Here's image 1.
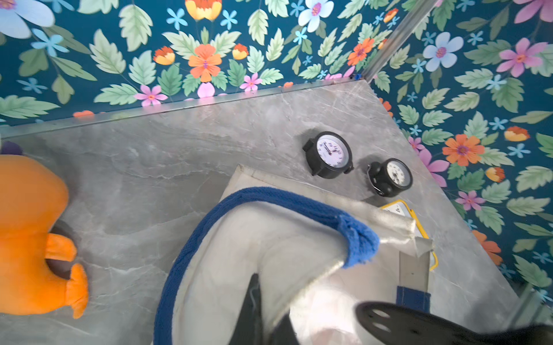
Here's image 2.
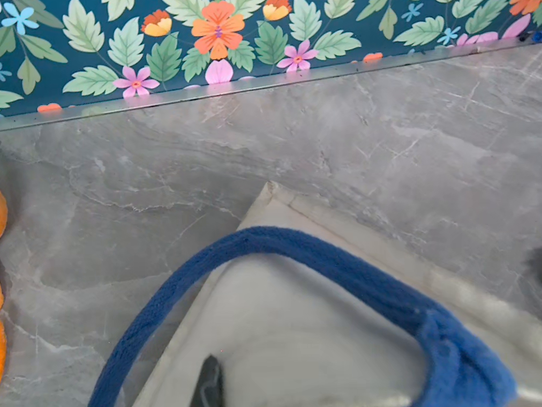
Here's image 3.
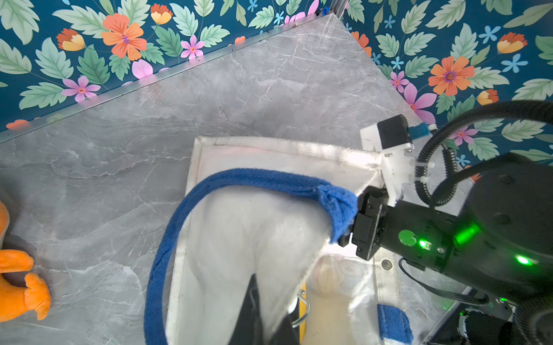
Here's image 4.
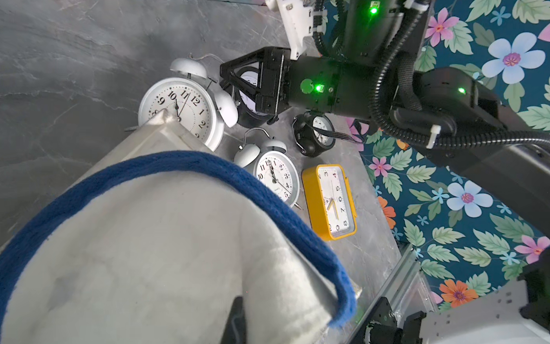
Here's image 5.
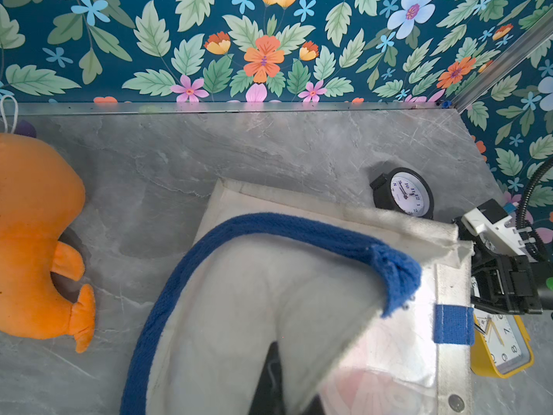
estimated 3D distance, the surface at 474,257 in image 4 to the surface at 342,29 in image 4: 68.8 cm
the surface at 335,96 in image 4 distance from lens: 28.1 cm
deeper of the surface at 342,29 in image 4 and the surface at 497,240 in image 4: the surface at 497,240 in image 4
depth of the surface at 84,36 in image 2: 41.0 cm
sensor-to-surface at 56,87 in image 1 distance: 33.6 cm
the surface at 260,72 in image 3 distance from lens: 48.1 cm
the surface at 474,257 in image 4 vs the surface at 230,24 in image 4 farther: the surface at 474,257 in image 4
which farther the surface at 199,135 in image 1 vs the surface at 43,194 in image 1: the surface at 199,135 in image 1
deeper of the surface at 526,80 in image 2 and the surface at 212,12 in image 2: the surface at 526,80 in image 2
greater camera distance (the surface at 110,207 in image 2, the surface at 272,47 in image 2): the surface at 272,47 in image 2
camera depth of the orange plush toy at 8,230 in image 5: 26.3 cm
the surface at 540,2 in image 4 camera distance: 49.3 cm
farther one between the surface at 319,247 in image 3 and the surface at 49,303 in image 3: the surface at 49,303 in image 3
